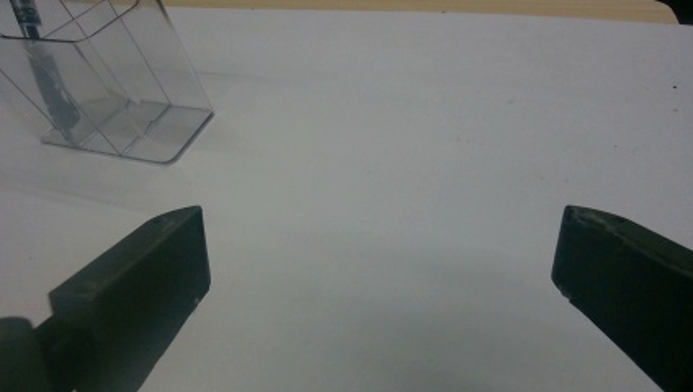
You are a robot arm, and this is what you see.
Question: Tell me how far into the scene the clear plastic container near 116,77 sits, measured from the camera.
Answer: roughly 19.4 cm

